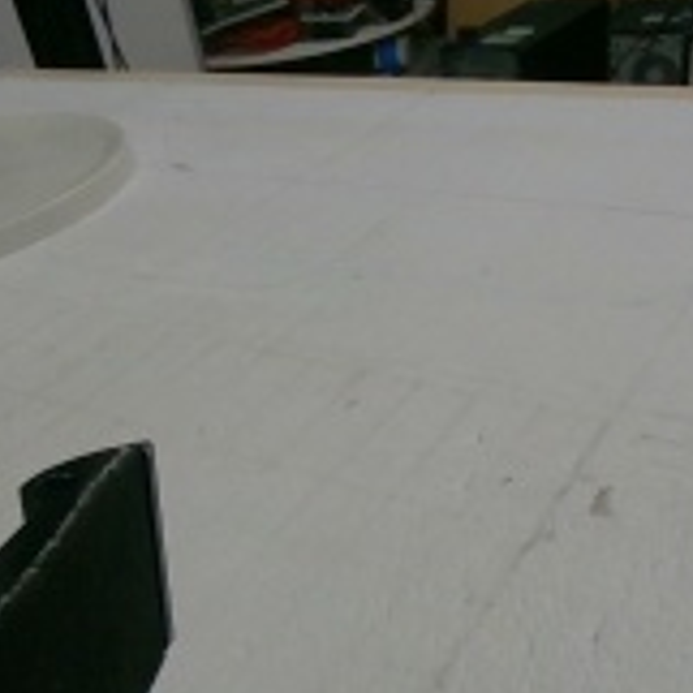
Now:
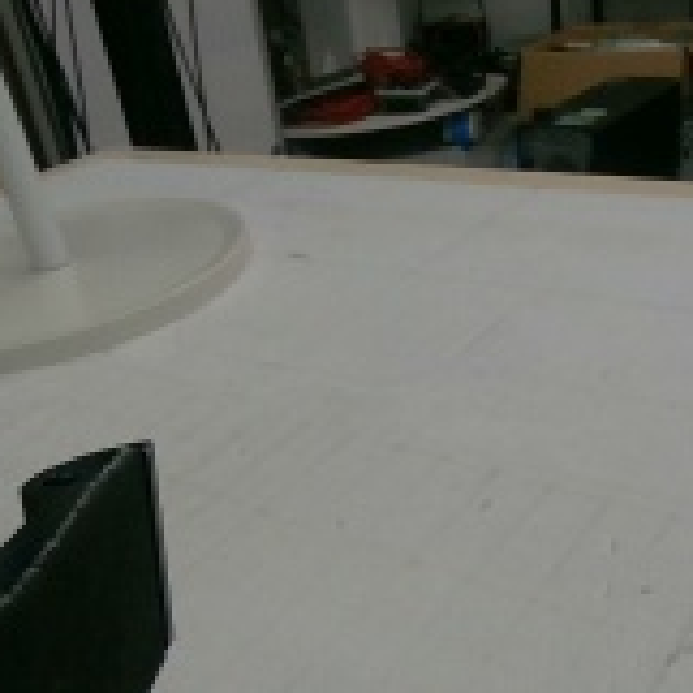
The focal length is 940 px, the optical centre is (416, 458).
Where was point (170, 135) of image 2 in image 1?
[77, 57]
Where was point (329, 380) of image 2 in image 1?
[202, 289]
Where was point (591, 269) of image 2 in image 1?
[481, 168]
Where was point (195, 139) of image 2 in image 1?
[104, 61]
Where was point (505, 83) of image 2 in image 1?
[434, 6]
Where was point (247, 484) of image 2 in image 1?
[108, 396]
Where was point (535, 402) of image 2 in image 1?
[412, 301]
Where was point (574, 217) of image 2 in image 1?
[468, 119]
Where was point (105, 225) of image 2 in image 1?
out of view
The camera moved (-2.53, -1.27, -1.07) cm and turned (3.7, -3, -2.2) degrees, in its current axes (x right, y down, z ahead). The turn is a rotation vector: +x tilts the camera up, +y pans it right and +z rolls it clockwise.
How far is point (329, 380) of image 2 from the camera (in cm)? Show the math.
Same point in image 1: (202, 289)
Lens distortion: small
Without the rotation = (202, 289) rotated by (-3.7, 3, 2.2) degrees = (260, 345)
Parallax in x = 260 - 329 = -69 px
Pixels from centre = 260 - 416 = -156 px
Depth = (focal length · move right - pixels from centre · move ahead) / parallax = (940 · (-2.53) - (-156) · (-1.07)) / (-69) = (-2378.2 - 166.92) / (-69) = -2545.12 / (-69) = 36.9 cm
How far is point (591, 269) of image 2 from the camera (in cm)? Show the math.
Same point in image 1: (481, 168)
Lens distortion: small
Without the rotation = (481, 168) rotated by (-3.7, 3, 2.2) degrees = (539, 236)
Parallax in x = 539 - 591 = -52 px
Pixels from centre = 539 - 416 = 123 px
Depth = (focal length · move right - pixels from centre · move ahead) / parallax = (940 · (-2.53) - 123 · (-1.07)) / (-52) = (-2378.2 - (-131.61)) / (-52) = -2246.59 / (-52) = 43.2 cm
